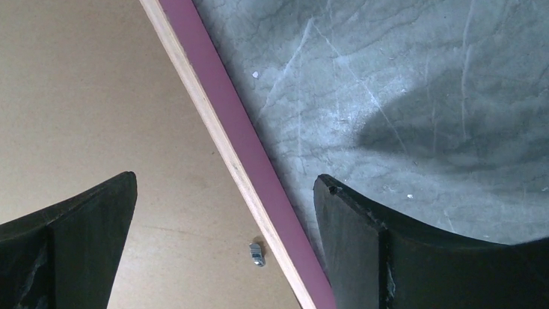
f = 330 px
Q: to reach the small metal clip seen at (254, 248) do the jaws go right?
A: yes
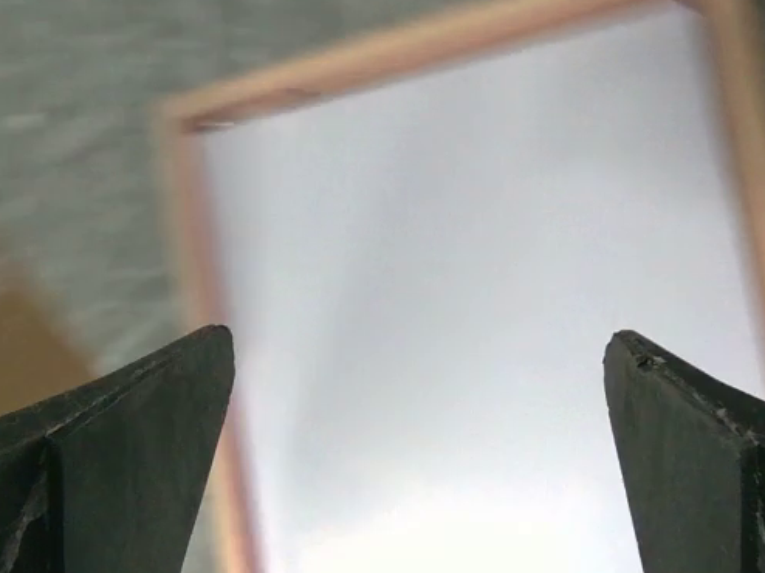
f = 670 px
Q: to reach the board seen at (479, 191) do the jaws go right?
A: yes
